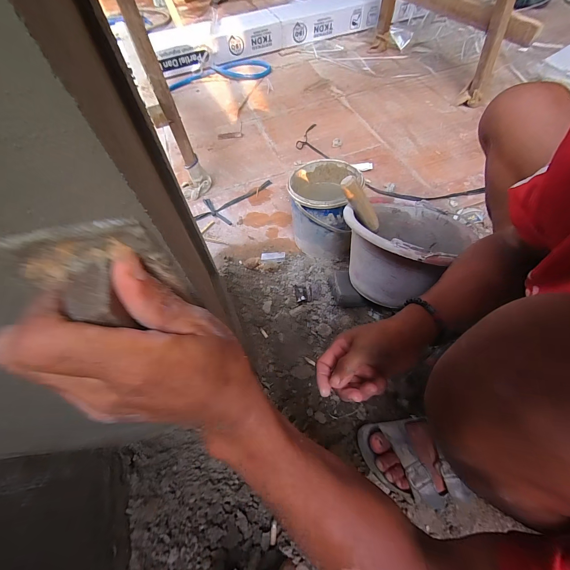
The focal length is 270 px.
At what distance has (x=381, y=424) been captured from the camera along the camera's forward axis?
0.446 metres

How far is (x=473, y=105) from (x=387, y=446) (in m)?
1.263

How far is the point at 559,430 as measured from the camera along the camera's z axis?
12.7cm

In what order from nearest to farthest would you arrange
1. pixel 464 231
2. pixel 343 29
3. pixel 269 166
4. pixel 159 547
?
pixel 159 547, pixel 464 231, pixel 269 166, pixel 343 29

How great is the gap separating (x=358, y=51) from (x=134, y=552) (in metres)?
1.871

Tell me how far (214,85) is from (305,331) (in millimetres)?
1298

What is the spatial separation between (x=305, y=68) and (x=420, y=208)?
1127mm

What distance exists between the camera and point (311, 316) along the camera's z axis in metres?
0.613

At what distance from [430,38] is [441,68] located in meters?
0.300

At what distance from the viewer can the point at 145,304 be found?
134 millimetres

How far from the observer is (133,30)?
0.625 metres

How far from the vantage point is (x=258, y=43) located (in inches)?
52.22

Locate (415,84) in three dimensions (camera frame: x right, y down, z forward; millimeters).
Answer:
(567, -870, 1182)

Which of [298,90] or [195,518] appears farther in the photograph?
[298,90]

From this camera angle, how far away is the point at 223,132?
1.095m

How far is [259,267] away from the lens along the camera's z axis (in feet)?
2.454

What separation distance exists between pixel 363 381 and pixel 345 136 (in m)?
0.975

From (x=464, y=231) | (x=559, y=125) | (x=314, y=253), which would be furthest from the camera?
(x=314, y=253)

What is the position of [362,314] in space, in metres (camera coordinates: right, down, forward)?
(0.169, 0.065, 0.595)

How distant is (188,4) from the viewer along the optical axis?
1.724 m

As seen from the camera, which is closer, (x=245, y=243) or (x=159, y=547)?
(x=159, y=547)

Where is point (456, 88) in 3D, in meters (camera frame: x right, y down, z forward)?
(0.712, -0.814, 1.131)
